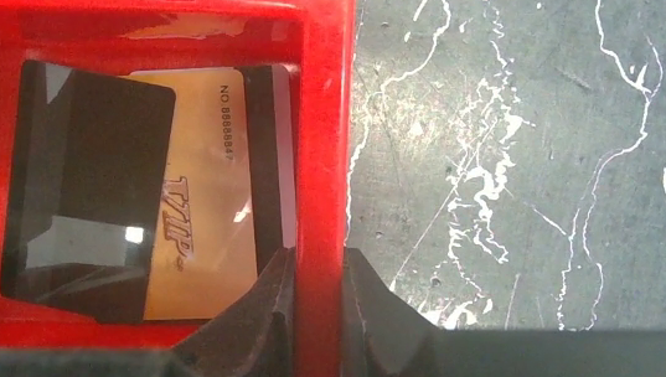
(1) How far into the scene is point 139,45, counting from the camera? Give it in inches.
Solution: 6.7 in
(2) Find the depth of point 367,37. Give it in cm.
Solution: 19.4 cm
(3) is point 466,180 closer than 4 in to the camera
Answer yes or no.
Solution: No
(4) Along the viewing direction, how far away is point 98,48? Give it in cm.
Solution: 17.3 cm
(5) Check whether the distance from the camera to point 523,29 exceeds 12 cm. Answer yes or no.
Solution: Yes
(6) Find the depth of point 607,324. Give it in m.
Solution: 0.218 m
